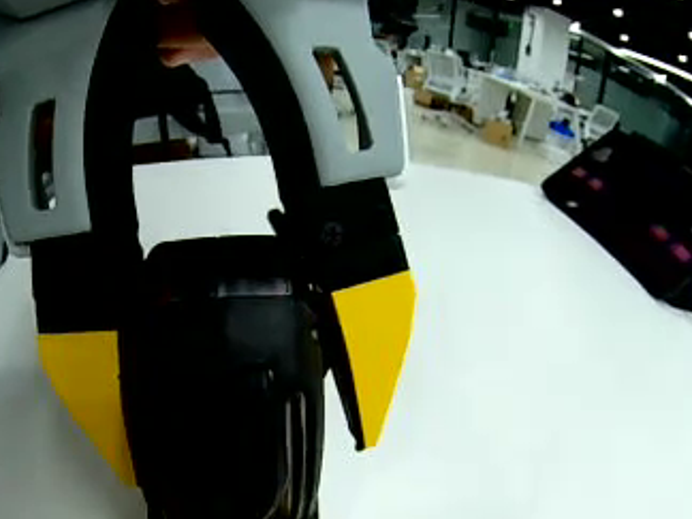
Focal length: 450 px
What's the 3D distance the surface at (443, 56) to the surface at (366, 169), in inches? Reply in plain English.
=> Approximately 182.2 inches.
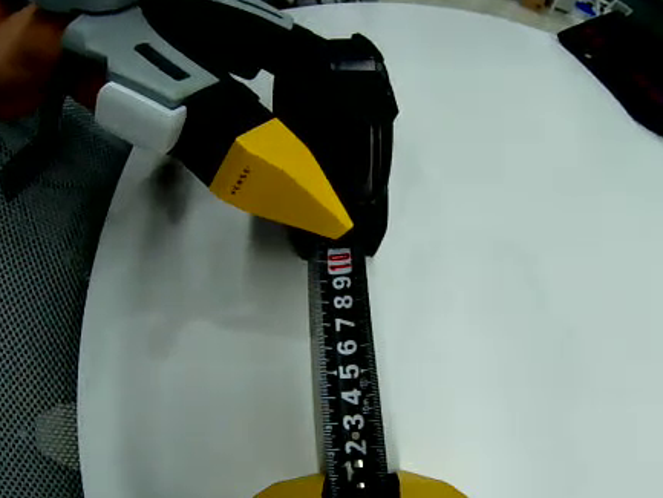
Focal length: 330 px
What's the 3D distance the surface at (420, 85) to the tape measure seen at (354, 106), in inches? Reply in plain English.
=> Approximately 6.5 inches.
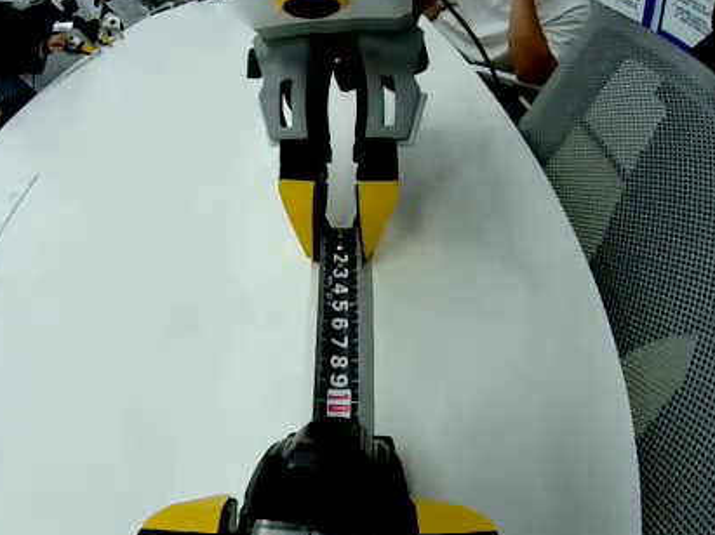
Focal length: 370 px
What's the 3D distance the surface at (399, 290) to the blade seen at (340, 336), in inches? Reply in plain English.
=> Approximately 1.8 inches.
